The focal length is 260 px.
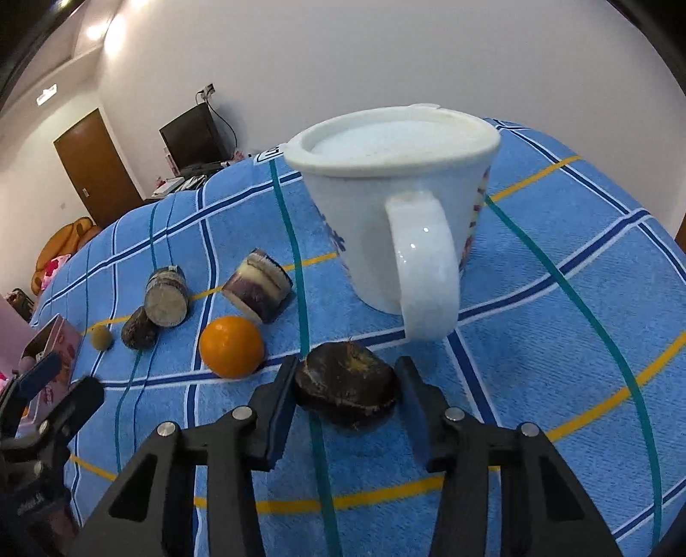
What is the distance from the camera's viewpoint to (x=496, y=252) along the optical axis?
0.148 m

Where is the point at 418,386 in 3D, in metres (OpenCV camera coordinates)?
(0.026, 0.033, 0.090)

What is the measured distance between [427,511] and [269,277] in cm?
14.7

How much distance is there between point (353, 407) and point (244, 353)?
65 mm

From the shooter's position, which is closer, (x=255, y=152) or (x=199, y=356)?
(x=199, y=356)

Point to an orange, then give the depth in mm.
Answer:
(230,346), 124 mm

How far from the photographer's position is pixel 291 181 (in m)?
0.203

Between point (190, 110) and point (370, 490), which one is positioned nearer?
point (370, 490)

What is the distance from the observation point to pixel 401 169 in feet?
0.247

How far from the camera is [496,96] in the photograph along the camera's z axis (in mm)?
588

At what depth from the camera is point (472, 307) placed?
138mm

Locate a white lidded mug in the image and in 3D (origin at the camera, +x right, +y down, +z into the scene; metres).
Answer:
(398, 214), at (0.017, -0.026, 0.081)

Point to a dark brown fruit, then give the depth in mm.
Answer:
[347,387], 96 mm

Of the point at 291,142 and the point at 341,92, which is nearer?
the point at 291,142

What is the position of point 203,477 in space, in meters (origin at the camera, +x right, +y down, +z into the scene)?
(-0.077, 0.098, 0.100)

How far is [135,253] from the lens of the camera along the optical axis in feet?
0.724

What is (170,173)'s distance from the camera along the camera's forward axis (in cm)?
209.5

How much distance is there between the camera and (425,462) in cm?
6.3

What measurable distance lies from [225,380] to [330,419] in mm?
77

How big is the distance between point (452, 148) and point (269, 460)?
0.114m
